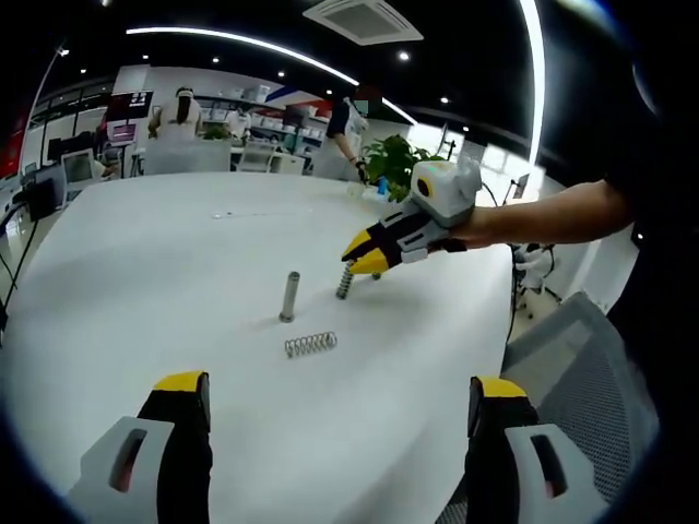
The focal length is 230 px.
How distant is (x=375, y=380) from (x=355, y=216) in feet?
1.937

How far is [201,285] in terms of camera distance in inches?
9.70

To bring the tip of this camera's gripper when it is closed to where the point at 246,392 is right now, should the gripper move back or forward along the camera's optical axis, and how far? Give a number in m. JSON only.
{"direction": "forward", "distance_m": 0.039}

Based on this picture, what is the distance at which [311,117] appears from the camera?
4.399 metres

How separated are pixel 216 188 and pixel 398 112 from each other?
18.355ft

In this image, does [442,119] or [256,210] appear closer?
[256,210]

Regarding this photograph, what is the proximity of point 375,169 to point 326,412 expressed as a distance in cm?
88.2

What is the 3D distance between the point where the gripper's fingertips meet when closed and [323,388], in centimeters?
8.2

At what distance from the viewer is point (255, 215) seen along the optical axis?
0.498m

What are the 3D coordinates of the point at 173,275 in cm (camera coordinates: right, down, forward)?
(-22.5, 0.6, 24.1)

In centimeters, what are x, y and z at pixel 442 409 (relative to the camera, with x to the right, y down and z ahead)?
(9.5, 13.6, 18.2)

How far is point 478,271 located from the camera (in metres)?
0.604

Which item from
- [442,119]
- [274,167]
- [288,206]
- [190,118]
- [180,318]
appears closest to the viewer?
[180,318]

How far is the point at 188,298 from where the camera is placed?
0.219 metres

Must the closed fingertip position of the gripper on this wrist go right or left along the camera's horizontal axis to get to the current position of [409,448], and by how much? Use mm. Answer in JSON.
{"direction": "right", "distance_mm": 48}

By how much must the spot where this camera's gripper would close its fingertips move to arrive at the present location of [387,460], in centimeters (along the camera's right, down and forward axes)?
(2.8, 8.6, 1.5)

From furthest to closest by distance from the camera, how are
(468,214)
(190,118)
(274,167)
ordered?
1. (274,167)
2. (190,118)
3. (468,214)

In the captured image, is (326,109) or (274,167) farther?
(326,109)

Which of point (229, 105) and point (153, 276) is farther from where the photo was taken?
point (229, 105)

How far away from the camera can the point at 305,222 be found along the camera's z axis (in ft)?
1.804

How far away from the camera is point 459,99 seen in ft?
10.272

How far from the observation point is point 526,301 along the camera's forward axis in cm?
285.1

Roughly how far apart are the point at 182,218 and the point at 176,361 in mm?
362

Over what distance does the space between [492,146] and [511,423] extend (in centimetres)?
558.7

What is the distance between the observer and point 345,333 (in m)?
0.253

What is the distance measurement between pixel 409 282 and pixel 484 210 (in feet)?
0.635

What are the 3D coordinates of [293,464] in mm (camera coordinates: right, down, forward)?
(-36, 132, 114)
